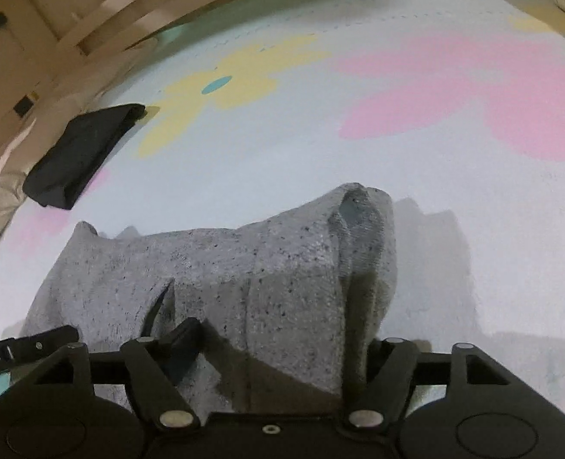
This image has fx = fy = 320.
depth reading for the point at (174,114) (millimetres): 425
viewer distance to the point at (33,329) (millimetres): 214
less depth (the point at (162,78) vs the point at (274,319)): point at (274,319)
